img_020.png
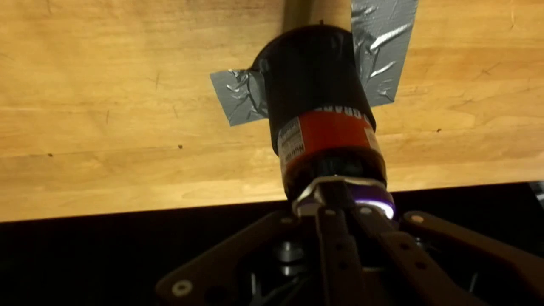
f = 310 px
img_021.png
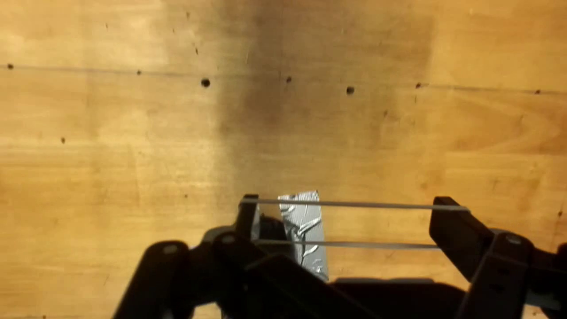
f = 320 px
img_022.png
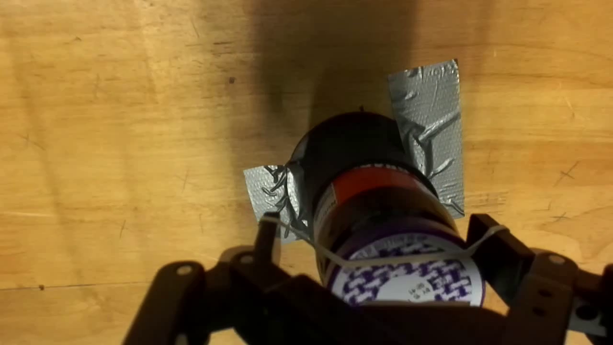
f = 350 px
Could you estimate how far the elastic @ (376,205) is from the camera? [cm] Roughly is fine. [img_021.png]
39 cm

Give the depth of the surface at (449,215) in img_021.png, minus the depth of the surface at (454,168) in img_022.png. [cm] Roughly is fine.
-13 cm

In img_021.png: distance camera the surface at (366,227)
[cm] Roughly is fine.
41 cm

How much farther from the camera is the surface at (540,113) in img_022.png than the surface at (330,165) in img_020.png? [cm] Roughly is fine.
8 cm

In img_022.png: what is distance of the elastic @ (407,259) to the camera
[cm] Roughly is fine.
15 cm

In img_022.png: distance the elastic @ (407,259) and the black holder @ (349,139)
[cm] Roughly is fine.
10 cm

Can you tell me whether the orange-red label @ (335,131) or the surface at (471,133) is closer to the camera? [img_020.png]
The orange-red label @ (335,131)

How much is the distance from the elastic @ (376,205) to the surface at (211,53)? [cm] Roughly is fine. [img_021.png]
26 cm

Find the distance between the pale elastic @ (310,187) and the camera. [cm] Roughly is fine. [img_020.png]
17 cm

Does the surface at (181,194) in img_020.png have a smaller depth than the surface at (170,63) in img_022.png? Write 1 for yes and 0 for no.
0

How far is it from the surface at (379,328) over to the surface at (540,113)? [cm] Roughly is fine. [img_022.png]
25 cm

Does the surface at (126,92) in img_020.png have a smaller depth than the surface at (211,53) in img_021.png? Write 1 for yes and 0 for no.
1

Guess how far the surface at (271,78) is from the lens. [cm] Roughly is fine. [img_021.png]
35 cm

